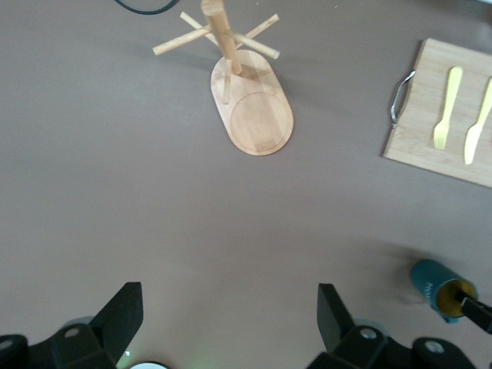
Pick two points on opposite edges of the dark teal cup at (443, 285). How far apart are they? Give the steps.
Physical size ≈ 7.6 cm
Edge pixels: (428, 302), (455, 273)
Size in the image = √((455 − 428)² + (302 − 273)²) = 40 px
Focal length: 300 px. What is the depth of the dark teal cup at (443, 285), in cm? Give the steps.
Distance = focal length × physical size ÷ size in the image = 300 × 7.6 ÷ 40 = 57.0 cm
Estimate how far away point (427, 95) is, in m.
0.582
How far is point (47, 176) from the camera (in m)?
0.656
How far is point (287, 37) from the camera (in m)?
0.595
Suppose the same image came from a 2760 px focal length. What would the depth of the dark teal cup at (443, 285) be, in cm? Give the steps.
Distance = focal length × physical size ÷ size in the image = 2760 × 7.6 ÷ 40 = 524.4 cm
